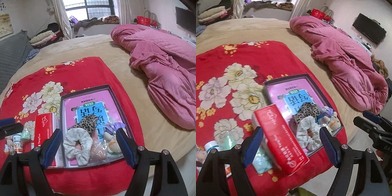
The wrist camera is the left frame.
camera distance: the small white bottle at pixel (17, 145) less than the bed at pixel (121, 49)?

Yes

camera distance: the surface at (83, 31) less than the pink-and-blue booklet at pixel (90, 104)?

No

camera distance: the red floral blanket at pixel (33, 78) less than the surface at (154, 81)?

No

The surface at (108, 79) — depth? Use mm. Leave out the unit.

488

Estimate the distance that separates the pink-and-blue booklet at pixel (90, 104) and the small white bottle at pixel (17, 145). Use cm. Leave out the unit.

37.0

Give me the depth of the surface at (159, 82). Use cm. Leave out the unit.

33.3

